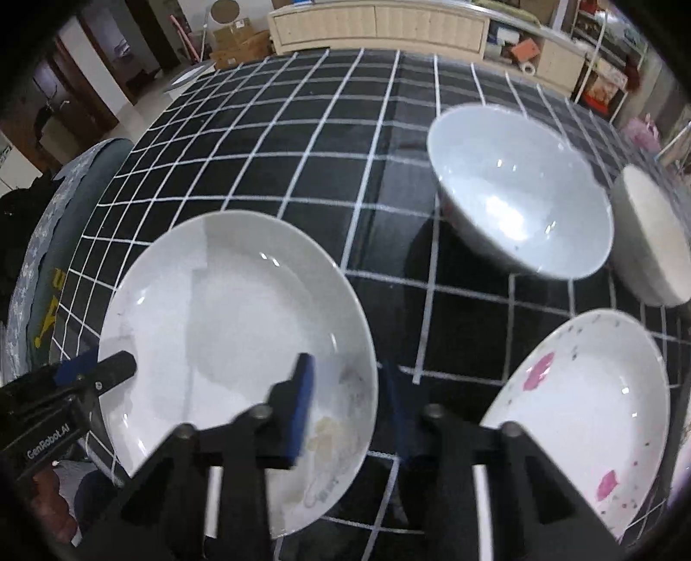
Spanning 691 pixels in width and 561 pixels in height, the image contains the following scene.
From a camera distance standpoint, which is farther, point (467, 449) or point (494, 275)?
point (494, 275)

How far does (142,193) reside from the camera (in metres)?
0.179

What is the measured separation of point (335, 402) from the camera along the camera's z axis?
0.107 m

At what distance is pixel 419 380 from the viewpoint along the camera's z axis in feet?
0.368

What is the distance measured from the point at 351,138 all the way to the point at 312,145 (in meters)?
0.028

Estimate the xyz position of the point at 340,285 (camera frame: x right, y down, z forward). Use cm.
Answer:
(-0.3, -0.4, 11.3)

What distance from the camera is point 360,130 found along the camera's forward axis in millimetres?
166

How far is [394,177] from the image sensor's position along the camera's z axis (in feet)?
0.488

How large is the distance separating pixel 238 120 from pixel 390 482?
292 millimetres

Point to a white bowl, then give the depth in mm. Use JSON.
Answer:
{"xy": [518, 190], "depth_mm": 123}

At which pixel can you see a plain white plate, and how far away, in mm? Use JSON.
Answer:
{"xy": [233, 345], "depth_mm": 125}

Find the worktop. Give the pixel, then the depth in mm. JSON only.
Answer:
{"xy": [302, 142], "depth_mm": 168}

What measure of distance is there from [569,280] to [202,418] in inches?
8.74

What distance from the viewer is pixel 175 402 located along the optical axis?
0.380 ft

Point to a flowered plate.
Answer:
(596, 410)

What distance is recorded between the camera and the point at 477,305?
11.9 cm

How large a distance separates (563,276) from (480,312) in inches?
2.00

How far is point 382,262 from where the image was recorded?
0.132 m

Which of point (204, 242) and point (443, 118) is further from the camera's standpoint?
point (204, 242)

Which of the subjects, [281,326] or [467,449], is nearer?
[467,449]

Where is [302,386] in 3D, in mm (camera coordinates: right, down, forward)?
(-16, 34, 90)
